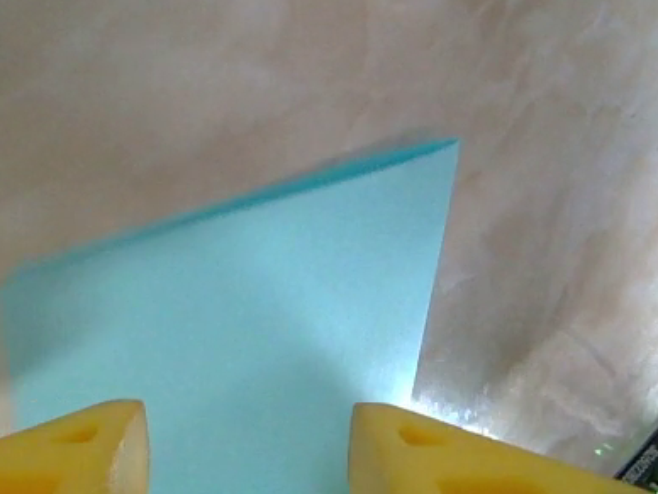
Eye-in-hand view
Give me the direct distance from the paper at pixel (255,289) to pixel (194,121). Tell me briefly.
Looks like 3.8 cm.

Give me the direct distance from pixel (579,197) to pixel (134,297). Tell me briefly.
Looks like 15.2 cm.

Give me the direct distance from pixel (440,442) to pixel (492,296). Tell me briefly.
Looks like 12.2 cm.

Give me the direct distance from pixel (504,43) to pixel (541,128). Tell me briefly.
Looks like 3.6 cm.

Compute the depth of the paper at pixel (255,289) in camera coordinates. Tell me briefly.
Maybe 12.6 cm.

